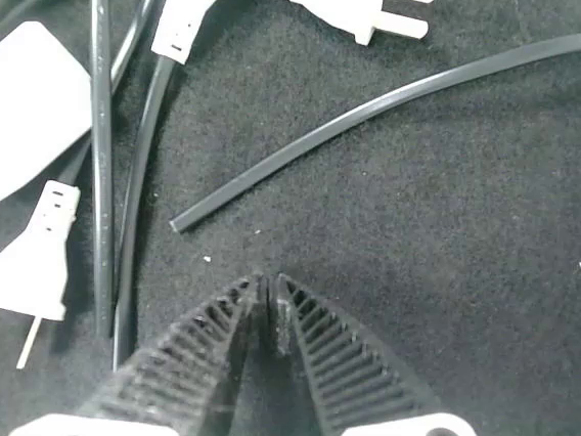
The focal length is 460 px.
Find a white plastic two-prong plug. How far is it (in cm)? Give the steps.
Location: (39, 270)
Opposite edges: (2, 251), (63, 294)
Span in the image = sqrt((63 - 2)^2 + (294 - 251)^2) = 75 px
True span ≈ 2.1 cm
Depth = focal length * true span / span in the image = 460 * 2.1 / 75 = 12.9 cm
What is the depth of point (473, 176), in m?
0.138
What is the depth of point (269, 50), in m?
0.144
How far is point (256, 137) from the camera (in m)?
0.141
